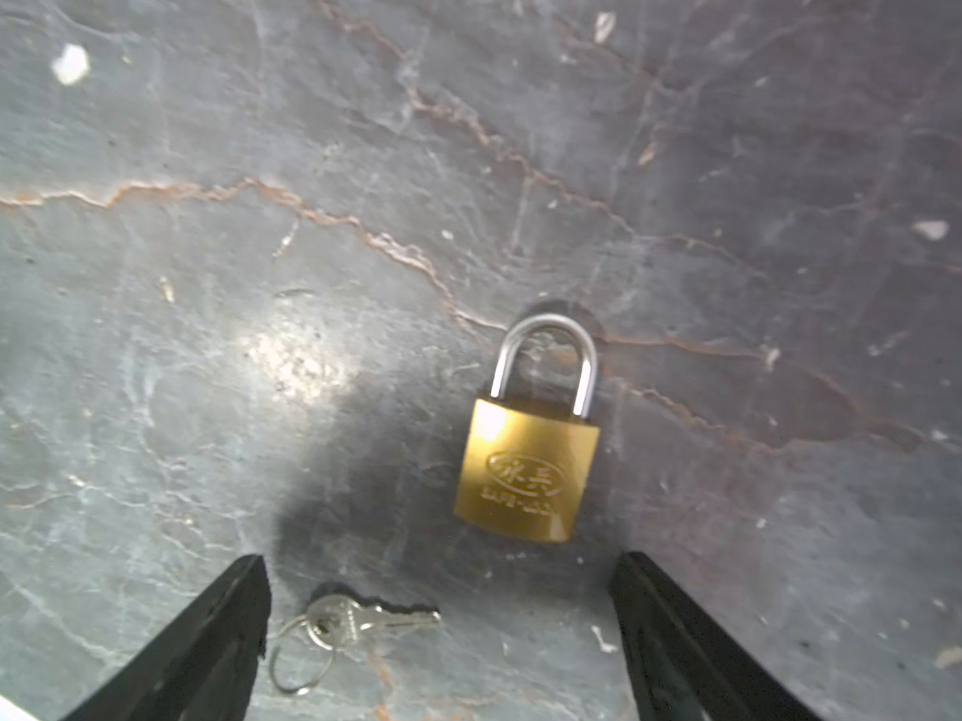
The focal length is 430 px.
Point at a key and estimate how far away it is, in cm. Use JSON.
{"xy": [341, 622], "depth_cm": 10.6}
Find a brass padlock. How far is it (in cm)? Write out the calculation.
Position in the image: (528, 457)
Edges: (473, 411), (597, 439)
Span in pixels = sqrt((597 - 473)**2 + (439 - 411)**2) = 127 px
Real span ~ 2.5 cm
Depth = focal length * real span / span in pixels = 430 * 2.5 / 127 = 8.5 cm
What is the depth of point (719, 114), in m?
0.080
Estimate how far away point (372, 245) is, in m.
0.090
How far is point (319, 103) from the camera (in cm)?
8.6
